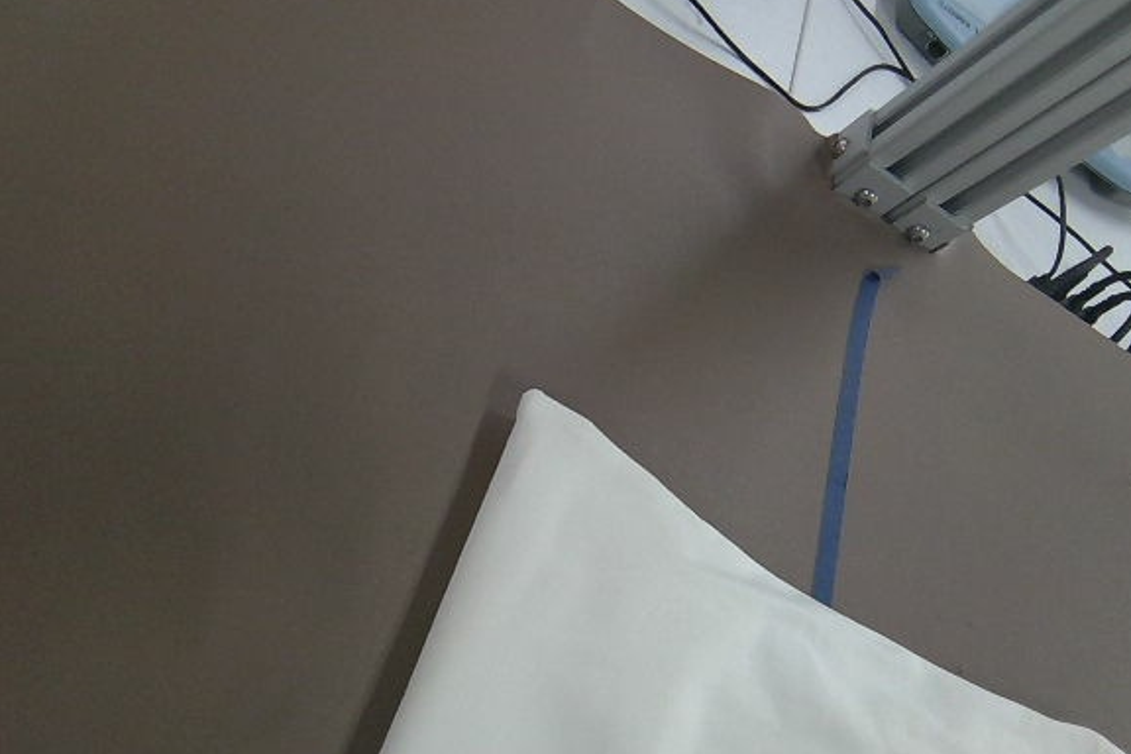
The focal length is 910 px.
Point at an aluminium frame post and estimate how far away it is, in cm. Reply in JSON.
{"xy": [967, 130], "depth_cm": 36.7}
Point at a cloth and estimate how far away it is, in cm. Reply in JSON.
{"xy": [729, 721], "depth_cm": 30.7}
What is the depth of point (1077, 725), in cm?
38.4
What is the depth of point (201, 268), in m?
0.273
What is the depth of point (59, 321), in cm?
25.0
